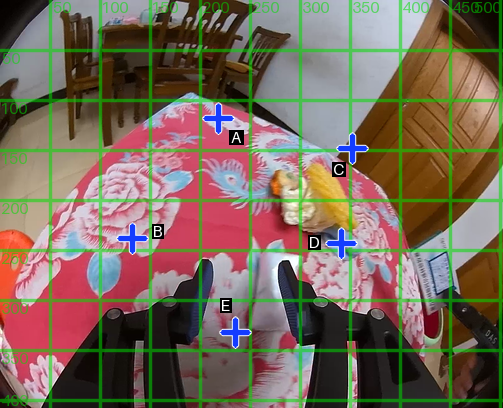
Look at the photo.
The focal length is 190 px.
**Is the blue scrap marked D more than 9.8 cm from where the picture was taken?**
Yes

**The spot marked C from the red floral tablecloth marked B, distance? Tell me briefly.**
~146.6 cm

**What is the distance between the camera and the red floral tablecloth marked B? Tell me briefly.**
Depth: 14.9 cm.

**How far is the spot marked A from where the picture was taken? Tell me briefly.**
Close to 33.1 cm.

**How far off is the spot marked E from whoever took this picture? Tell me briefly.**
Maybe 13.5 cm.

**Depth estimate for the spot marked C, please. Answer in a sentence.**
It's 121.2 cm away.

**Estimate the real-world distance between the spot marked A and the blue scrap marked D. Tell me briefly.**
About 29.7 cm.

